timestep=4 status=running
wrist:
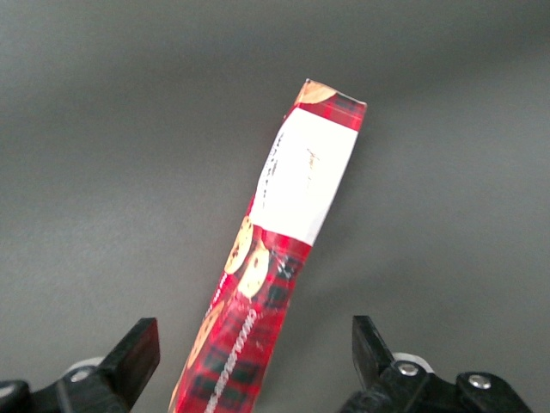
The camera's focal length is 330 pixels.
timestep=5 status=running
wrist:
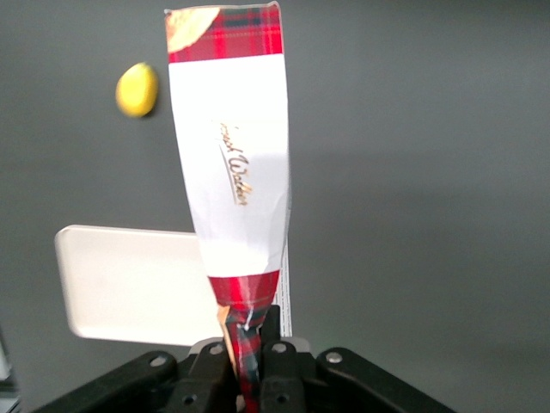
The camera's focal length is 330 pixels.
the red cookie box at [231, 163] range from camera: 11.2 cm
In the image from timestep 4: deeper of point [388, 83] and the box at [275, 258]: Point [388, 83]
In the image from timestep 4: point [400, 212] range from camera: 29.9 cm
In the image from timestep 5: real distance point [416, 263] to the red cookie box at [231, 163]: 55.0 cm
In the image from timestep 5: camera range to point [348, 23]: 49.1 cm
